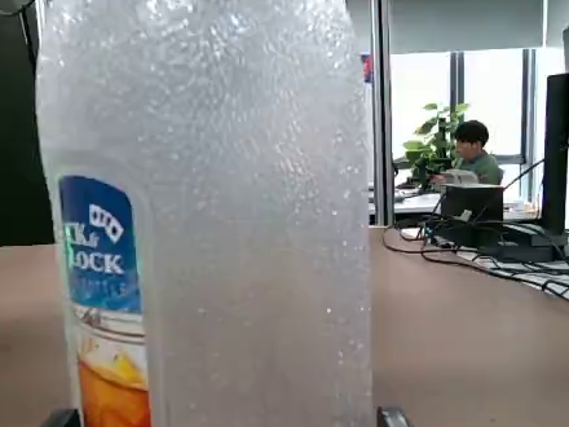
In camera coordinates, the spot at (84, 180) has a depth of 0.11 m.
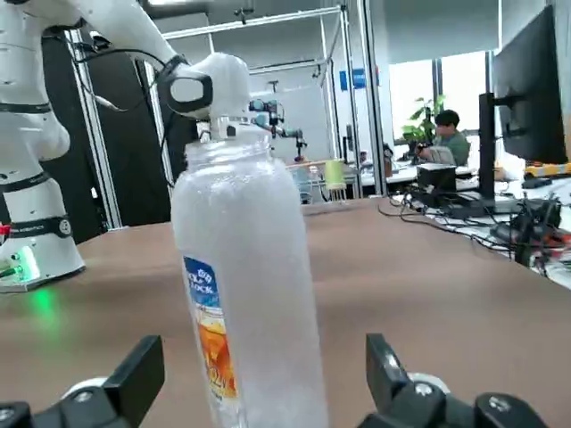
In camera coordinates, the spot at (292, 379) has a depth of 0.23 m.
